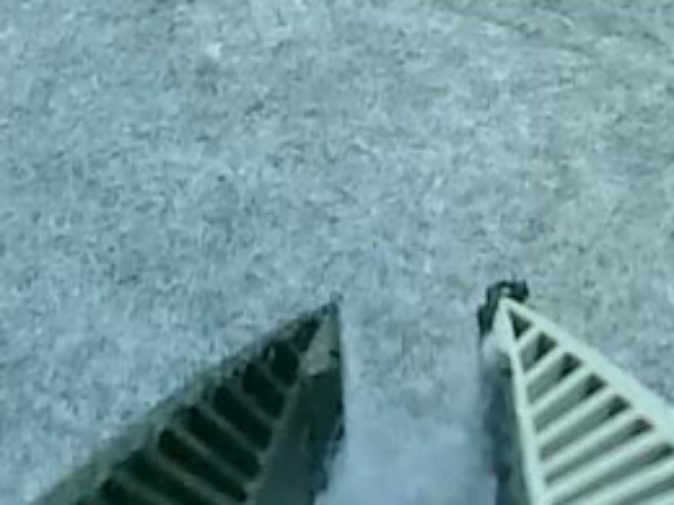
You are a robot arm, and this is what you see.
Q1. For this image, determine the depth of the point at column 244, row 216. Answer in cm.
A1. 21.6 cm

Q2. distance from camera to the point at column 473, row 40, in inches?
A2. 8.7 in

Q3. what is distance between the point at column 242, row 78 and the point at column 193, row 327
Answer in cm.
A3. 5.3 cm

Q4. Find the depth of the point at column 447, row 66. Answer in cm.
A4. 22.1 cm

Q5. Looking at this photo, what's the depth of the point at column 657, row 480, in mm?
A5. 105 mm

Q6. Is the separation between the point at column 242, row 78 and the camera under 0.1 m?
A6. no

